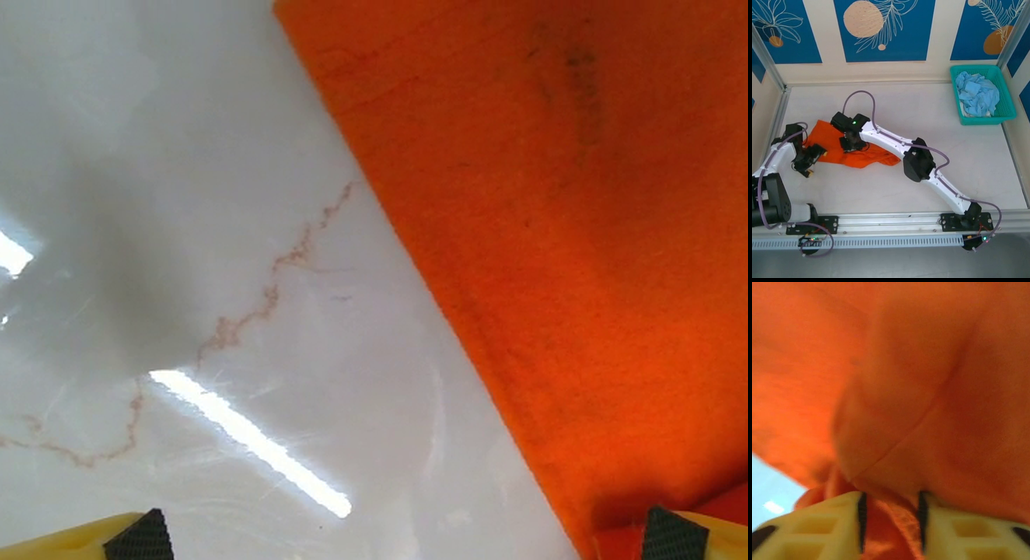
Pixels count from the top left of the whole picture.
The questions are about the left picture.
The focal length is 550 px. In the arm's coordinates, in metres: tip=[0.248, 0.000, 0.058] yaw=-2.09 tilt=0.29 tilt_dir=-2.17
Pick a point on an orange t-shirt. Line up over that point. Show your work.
Orange t-shirt: pixel (619, 253)
Spot straight below the gripper: (352, 404)
Offset right in the picture ≈ 0.065 m
Offset up in the picture ≈ 0.031 m
Picture right, in the arm's axes = (cos(yaw), sin(yaw)) = (cos(-2.09), sin(-2.09)) = (-0.496, -0.868)
Picture up, in the arm's axes = (-sin(yaw), cos(yaw)) = (0.868, -0.496)
Move = offset right × picture right + offset up × picture up = 0.065 × (-0.496, -0.868) + 0.031 × (0.868, -0.496) = (-0.005, -0.072) m
Target = tip + move = (0.248, 0.000) + (-0.005, -0.072) = (0.243, -0.072) m
Length of the move = √((-0.005)² + (-0.072)²) = 0.072 m
Lined up already (within 0.02 m)? 0.072 ≥ 0.02, so no
